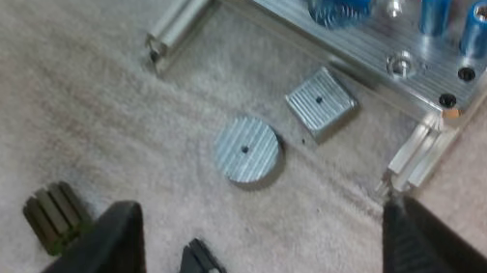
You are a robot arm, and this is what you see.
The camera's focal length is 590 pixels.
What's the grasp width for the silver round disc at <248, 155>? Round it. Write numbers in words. Five centimetres.
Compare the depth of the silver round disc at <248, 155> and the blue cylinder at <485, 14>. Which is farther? The silver round disc.
